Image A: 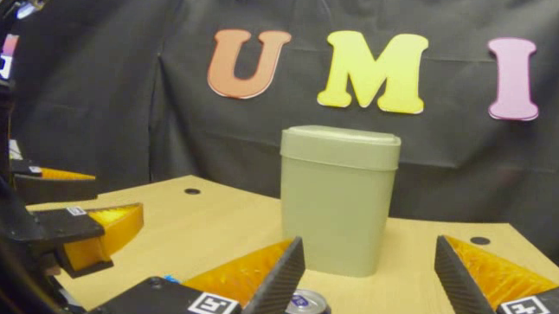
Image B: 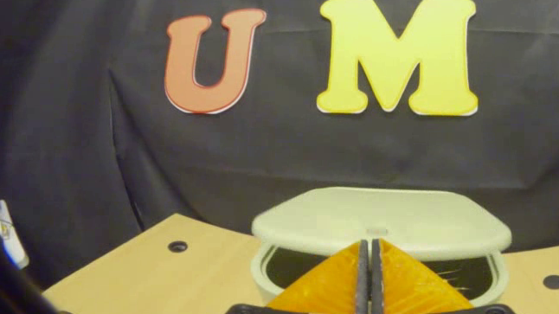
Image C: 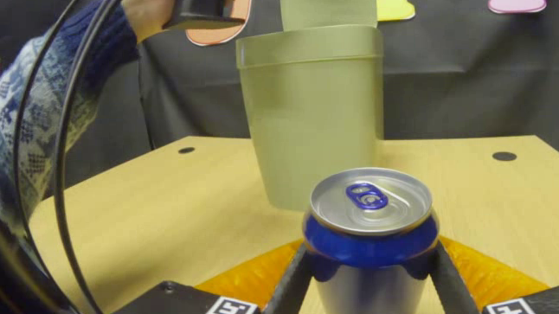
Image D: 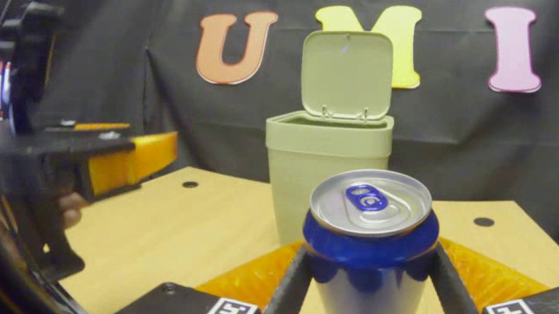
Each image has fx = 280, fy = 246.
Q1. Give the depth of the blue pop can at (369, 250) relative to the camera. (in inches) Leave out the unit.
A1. 3.9

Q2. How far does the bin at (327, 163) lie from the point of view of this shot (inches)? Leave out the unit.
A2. 16.2

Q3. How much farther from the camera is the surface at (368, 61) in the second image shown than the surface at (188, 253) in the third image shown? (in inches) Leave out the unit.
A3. 6.6

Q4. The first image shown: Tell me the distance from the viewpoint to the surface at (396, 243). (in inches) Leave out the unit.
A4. 24.2

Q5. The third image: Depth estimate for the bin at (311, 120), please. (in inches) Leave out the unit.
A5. 14.3

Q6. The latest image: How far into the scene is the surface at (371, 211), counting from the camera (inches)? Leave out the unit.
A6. 4.4

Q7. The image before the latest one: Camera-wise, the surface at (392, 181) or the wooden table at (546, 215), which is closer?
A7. surface at (392, 181)

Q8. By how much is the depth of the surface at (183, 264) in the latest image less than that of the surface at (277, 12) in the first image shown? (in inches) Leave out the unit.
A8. 18.3

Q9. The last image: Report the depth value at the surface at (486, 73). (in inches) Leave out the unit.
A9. 22.6

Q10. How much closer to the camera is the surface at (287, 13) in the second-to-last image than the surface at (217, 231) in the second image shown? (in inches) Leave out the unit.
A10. 11.0

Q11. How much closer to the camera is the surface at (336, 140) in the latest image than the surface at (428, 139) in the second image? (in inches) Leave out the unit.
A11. 4.6

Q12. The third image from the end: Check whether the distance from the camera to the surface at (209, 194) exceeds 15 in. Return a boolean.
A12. True

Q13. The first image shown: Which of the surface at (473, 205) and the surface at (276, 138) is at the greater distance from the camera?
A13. surface at (276, 138)

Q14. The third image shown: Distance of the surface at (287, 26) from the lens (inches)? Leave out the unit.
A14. 19.6

